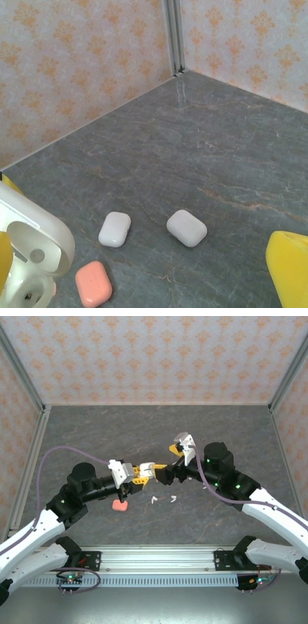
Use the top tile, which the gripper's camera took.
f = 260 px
Counting only the direction the gripper points, the closed pink case near (93, 284) is ahead of the jaw tips by 174 mm.
Depth aside, aligning with the case lid near (9, 217) needs a move of 51 mm left and 3 mm up.
The sideways and vertical offset from the gripper's axis to the closed pink case near (93, 284) is 63 mm left and 262 mm down.
In the gripper's forward direction, the gap from the tips to the case lid near (9, 217) measures 10 mm.
